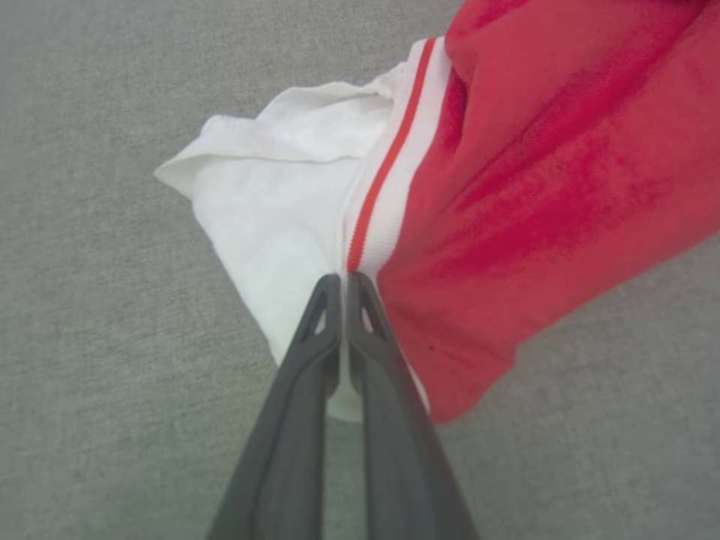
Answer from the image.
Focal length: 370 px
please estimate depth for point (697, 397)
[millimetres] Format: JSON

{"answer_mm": 118}

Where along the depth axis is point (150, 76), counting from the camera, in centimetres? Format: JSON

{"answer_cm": 17.2}

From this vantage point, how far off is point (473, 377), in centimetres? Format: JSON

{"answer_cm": 12.0}

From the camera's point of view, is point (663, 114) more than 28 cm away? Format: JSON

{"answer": false}

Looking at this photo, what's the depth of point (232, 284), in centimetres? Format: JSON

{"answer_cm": 13.3}

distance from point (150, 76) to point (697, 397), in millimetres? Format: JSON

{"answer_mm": 259}

